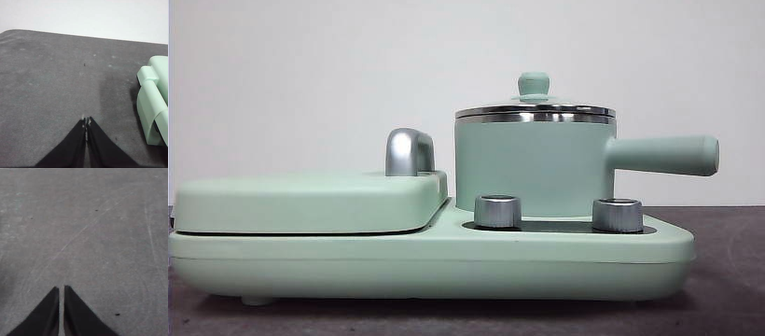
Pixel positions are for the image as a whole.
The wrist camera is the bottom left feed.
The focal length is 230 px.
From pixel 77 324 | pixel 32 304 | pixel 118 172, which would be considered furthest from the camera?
pixel 118 172

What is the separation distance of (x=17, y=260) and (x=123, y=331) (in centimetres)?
17.1

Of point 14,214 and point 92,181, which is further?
point 92,181

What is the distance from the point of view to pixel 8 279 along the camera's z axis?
0.957ft

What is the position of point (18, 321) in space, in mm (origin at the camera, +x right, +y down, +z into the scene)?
(-69, 74, 243)

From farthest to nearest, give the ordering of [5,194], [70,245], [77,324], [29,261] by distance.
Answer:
1. [5,194]
2. [70,245]
3. [29,261]
4. [77,324]

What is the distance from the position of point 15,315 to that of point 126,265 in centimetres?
16.0

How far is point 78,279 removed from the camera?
0.30 metres

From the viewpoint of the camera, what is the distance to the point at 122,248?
351mm

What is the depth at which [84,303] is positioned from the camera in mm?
103

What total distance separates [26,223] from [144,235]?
20.5cm

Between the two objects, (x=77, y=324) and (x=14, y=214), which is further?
(x=14, y=214)

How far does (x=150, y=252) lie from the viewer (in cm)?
34.7

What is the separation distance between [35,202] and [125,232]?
20.6cm

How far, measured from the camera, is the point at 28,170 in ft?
2.10

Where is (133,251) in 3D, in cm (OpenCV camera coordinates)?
(7.3, -0.2, 34.8)

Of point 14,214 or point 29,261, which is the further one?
point 14,214

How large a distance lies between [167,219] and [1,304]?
1.043 ft

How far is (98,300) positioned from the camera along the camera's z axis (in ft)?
0.89

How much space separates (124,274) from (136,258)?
0.126ft

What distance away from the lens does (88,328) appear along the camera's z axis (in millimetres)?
82

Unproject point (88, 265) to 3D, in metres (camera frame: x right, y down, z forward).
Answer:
(0.006, 0.019, 0.319)

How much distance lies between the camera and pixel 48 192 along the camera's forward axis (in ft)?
1.69
